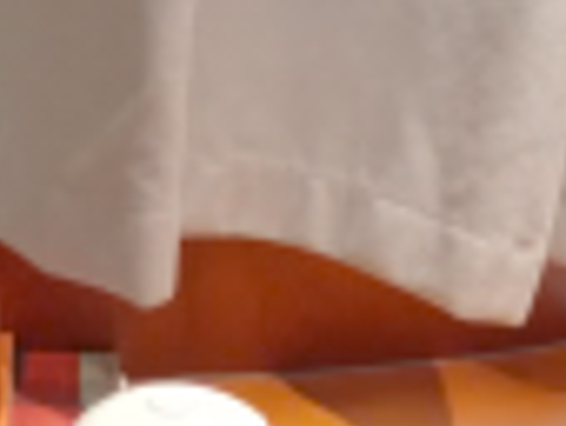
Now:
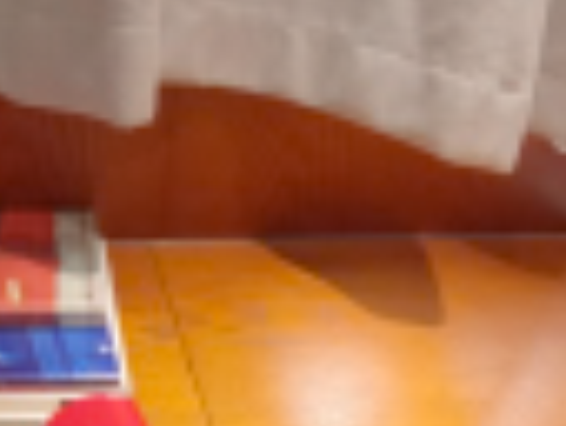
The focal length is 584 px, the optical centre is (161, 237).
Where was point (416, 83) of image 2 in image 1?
[433, 241]
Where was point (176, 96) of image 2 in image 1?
[198, 247]
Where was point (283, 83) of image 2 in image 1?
[303, 234]
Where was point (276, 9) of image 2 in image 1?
[297, 160]
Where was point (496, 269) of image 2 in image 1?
[509, 391]
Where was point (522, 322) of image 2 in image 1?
out of view
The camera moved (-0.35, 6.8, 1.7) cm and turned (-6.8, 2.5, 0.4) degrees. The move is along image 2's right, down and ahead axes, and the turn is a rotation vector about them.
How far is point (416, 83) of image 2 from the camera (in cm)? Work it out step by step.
Same point in image 1: (433, 241)
Lens distortion: too large to triangulate
Depth by eye: about 39.5 cm
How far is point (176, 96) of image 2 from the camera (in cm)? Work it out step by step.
Same point in image 1: (198, 247)
Lens distortion: small
Corrected for the turn = (198, 247) rotated by (6.8, -2.5, -0.4) degrees = (172, 177)
Shift in y = 177 - 96 = 81 px
Pixels from centre = 177 - 237 = -60 px
Depth = (focal length * move down - pixels from centre * move ahead) / shift = (584 * 6.8 - (-60) * 1.7) / 81 = (3971.2 - (-102)) / 81 = 4073.2 / 81 = 50.3 cm
